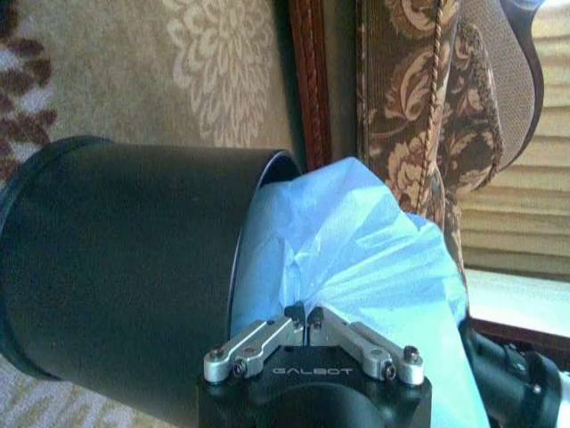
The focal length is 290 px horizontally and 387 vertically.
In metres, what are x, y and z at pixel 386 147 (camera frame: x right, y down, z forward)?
(0.263, -0.140, 0.772)

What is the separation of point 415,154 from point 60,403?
0.81 m

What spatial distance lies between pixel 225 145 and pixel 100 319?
1.470 feet

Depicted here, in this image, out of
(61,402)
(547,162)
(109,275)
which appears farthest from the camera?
(547,162)

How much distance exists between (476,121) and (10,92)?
161.8cm

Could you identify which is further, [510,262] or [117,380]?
[510,262]

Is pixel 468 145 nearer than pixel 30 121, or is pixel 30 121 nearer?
pixel 30 121

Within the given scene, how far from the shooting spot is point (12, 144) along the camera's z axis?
0.28m

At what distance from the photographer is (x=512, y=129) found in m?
1.64

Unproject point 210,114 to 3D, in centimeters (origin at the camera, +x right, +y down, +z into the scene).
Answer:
(-15.9, -15.7, 58.7)

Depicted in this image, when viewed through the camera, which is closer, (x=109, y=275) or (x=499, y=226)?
(x=109, y=275)

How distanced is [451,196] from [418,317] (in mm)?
1634

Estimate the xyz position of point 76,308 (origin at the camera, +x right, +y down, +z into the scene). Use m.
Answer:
(-0.181, 0.058, 0.244)

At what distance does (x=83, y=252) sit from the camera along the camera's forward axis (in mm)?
248

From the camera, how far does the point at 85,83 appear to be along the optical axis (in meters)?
0.35

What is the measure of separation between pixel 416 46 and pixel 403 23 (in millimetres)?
50

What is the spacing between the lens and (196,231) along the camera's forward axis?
219 millimetres

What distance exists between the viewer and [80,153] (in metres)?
0.30

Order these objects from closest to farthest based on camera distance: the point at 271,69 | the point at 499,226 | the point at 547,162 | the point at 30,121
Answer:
the point at 30,121
the point at 271,69
the point at 547,162
the point at 499,226

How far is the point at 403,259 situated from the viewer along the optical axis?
21.4 centimetres

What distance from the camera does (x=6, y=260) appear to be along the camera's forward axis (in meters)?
0.27

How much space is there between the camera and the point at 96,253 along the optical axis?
0.24m

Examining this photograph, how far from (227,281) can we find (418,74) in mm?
646
